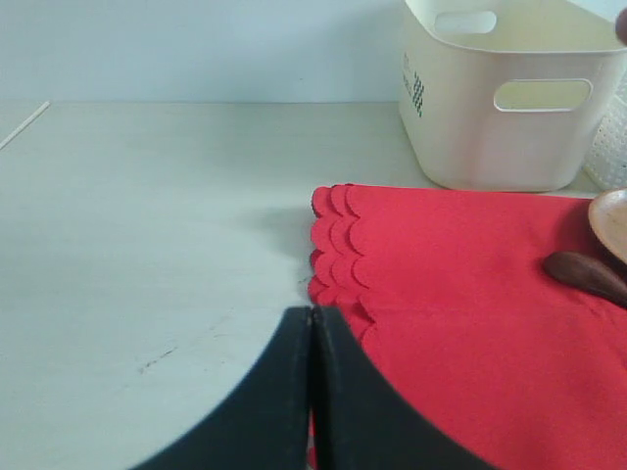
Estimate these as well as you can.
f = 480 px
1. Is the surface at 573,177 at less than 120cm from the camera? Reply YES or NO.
YES.
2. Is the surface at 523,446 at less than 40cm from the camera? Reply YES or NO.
YES.
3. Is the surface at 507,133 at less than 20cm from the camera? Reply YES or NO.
NO.
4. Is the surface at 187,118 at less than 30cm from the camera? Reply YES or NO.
NO.
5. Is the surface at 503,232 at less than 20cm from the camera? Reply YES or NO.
NO.
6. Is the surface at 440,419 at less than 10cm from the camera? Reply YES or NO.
NO.
